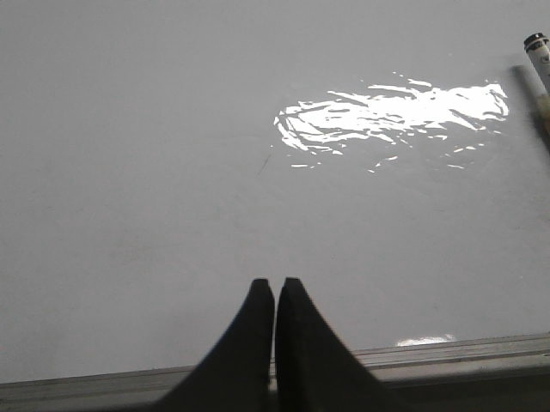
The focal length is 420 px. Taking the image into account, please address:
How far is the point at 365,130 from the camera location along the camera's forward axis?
0.952 feet

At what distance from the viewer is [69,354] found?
0.24 m

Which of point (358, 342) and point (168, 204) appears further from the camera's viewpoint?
point (168, 204)

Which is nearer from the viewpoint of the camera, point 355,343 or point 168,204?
point 355,343

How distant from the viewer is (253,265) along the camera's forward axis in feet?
0.85

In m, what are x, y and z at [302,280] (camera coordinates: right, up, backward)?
(0.016, -0.055, -0.255)

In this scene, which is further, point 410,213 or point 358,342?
point 410,213

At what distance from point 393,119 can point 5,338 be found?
275 millimetres

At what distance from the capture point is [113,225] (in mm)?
272

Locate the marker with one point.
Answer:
(540, 64)

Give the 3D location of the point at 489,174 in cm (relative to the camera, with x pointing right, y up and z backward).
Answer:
(13.8, 0.9, -27.6)

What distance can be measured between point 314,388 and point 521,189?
255 mm

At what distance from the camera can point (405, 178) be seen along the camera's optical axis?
27.6 centimetres

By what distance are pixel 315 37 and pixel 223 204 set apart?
0.15 metres

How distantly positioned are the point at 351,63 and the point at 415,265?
0.15 metres

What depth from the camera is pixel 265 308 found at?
9.4 centimetres

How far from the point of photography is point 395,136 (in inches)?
11.33

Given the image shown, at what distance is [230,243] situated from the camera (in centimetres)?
26.5
